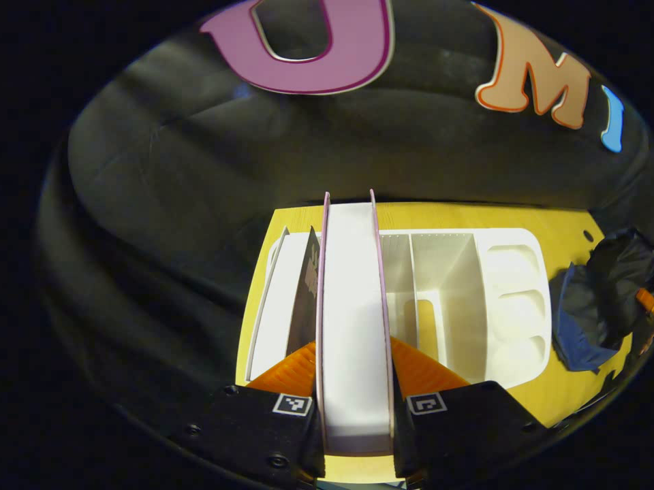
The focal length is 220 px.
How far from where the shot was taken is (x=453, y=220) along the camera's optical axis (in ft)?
1.499

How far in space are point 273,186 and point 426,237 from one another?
0.323 m

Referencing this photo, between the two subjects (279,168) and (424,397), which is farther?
(279,168)

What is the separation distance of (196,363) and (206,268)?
1.092 feet

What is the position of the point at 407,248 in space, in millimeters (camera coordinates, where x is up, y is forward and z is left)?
(-5, 273, -106)

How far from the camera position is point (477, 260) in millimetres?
223

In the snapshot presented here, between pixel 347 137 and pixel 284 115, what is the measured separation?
111 millimetres

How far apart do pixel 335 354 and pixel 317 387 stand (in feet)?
0.080

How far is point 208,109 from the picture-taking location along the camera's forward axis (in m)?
0.246

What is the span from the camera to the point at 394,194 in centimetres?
45.7

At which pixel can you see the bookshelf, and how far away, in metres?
[507,299], 0.193 metres

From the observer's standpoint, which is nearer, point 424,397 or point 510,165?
point 424,397

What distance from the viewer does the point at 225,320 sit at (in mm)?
584

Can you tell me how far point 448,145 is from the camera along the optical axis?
0.297 meters

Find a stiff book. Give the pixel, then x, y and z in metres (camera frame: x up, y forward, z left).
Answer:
(354, 306), at (-0.041, 0.122, -0.016)

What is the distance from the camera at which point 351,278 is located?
0.135 meters

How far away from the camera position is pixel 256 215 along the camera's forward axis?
51.1 centimetres

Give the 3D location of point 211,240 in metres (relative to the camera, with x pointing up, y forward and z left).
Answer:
(0.014, 0.488, 0.288)

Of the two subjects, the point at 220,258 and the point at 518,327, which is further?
the point at 220,258
